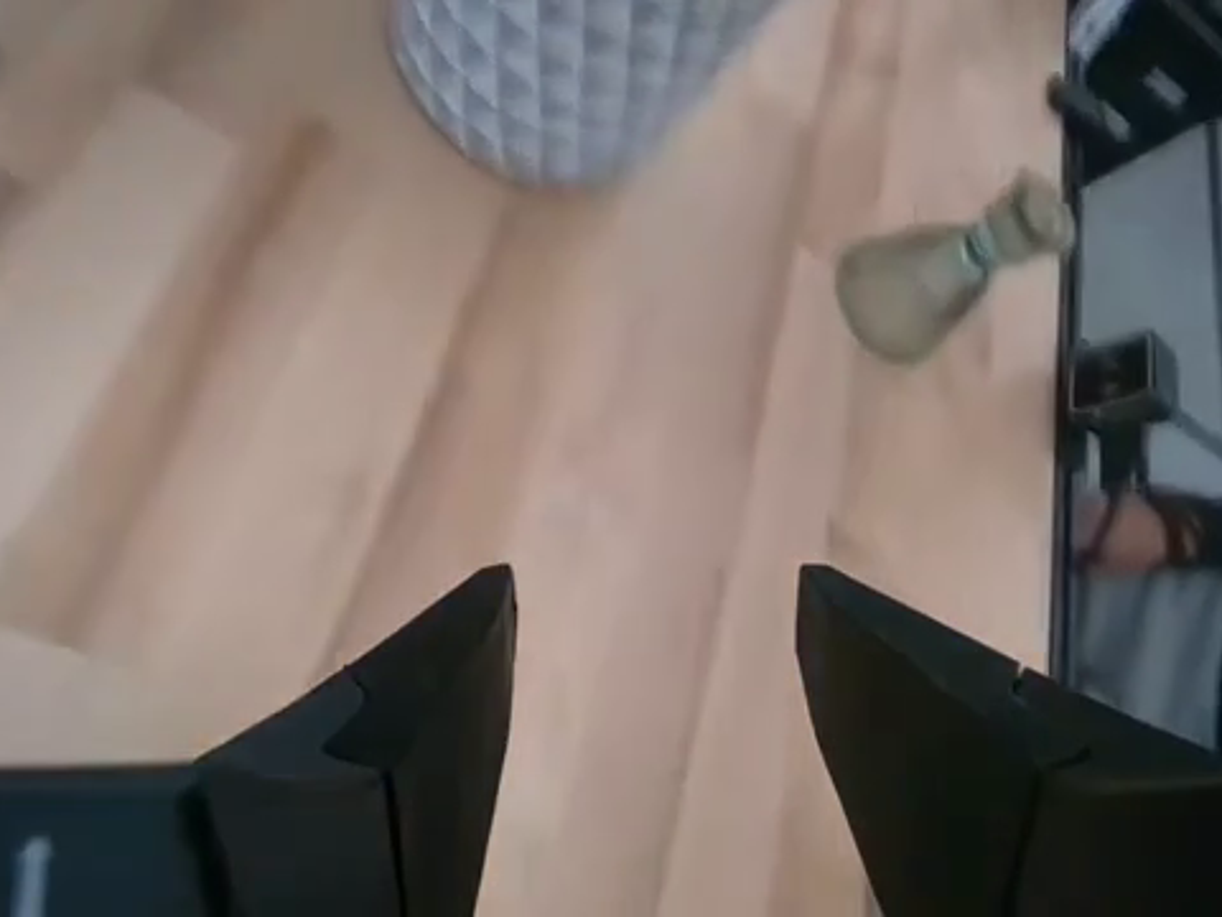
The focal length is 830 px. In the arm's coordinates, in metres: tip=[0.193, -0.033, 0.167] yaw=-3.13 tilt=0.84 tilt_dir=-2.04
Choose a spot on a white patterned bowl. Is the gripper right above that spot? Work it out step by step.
White patterned bowl: pixel (558, 80)
Spot straight below the gripper: (362, 713)
Error right in the picture ≈ 0.031 m
Error up in the picture ≈ 0.208 m
Picture right, in the arm's axes = (cos(yaw), sin(yaw)) = (cos(-3.13), sin(-3.13)) = (-1.000, -0.012)
Picture up, in the arm's axes = (-sin(yaw), cos(yaw)) = (0.012, -1.000)
Move = error right · picture right + error up · picture up = 0.031 · (-1.000, -0.012) + 0.208 · (0.012, -1.000) = (-0.029, -0.208) m
Target = tip + move = (0.193, -0.033) + (-0.029, -0.208) = (0.164, -0.241) m
Distance to move = √((-0.029)² + (-0.208)²) = 0.210 m
Lined up (within 0.02 m)? 0.210 ≥ 0.02, so no
